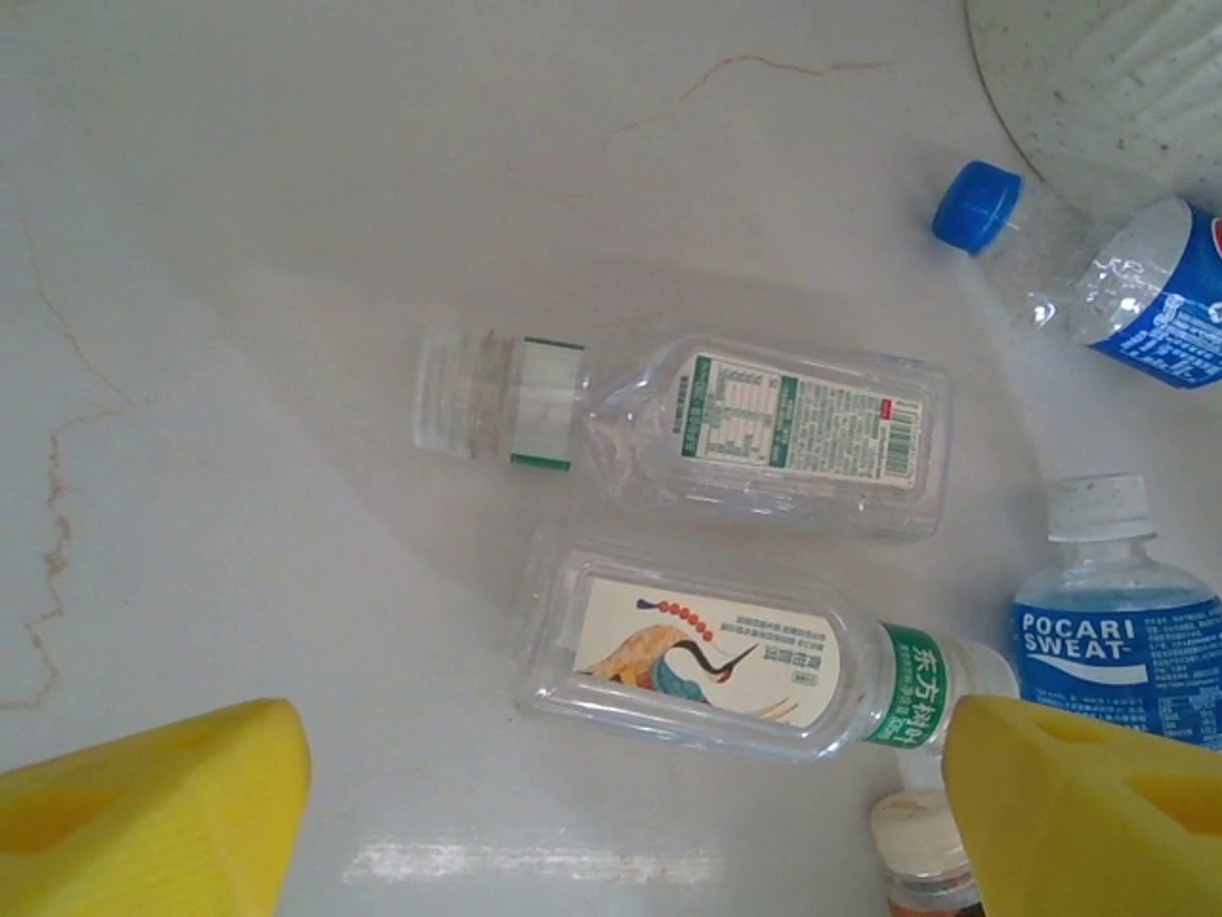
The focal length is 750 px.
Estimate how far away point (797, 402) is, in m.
0.214
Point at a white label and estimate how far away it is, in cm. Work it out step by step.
Location: (753, 660)
Edge pixels: (699, 702), (719, 599)
Size in the image = sqrt((719 - 699)**2 + (702 - 599)**2) = 105 px
Actual size ~ 2.8 cm
Distance from the camera = focal length * actual size / size in the image = 750 * 2.8 / 105 = 20.0 cm
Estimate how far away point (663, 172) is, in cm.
27.7
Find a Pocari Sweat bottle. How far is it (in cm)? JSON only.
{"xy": [1117, 631], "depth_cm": 23.4}
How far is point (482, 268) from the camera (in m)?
0.263
